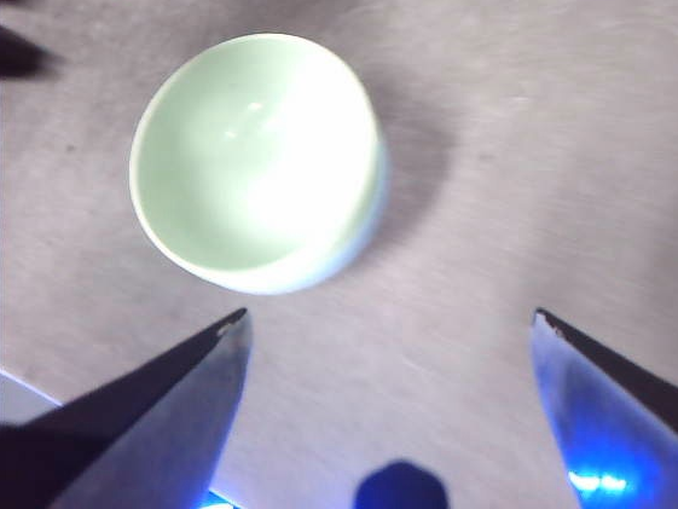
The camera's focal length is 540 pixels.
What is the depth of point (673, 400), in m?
0.080
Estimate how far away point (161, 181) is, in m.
0.304
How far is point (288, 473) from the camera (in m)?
0.320
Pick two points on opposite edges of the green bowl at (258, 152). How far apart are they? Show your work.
Real size ≈ 14.5 cm
Edges: (219, 44), (292, 289)
Size in the image = √((292 - 219)² + (289 - 44)²) = 256 px
